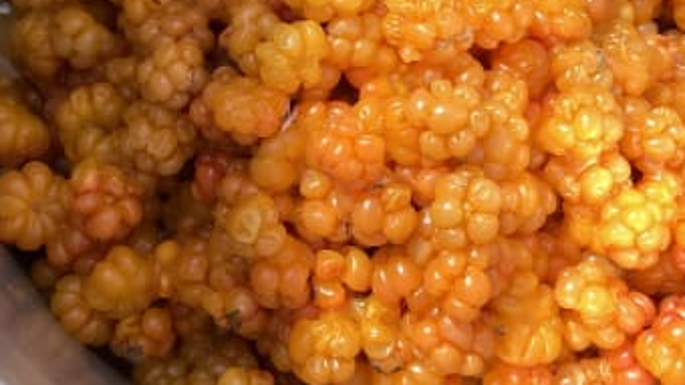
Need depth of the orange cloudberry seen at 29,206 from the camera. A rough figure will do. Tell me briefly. The orange cloudberry seen at 29,206 sits about 40 cm away.
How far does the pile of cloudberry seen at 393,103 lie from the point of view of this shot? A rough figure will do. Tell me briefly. The camera is 38 cm from the pile of cloudberry seen at 393,103.
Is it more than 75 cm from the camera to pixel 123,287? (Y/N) N
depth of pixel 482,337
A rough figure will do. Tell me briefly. 39 cm.
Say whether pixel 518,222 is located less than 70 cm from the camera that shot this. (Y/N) Y
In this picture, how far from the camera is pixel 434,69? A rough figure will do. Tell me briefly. About 39 cm from the camera.
